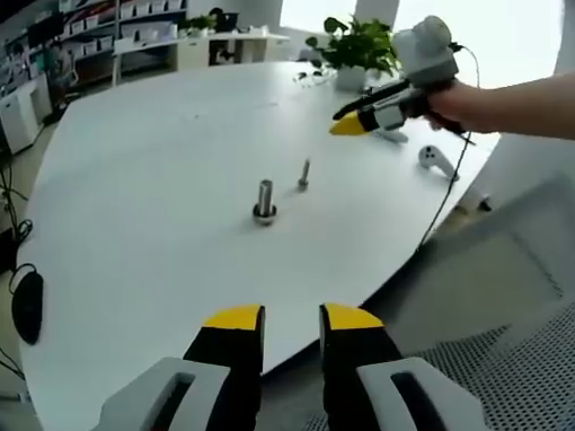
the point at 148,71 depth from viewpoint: 342 cm.
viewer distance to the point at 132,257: 28 cm.
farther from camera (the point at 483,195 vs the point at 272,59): The point at 272,59.
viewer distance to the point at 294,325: 26 cm.
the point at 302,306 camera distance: 27 cm.
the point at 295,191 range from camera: 41 cm.
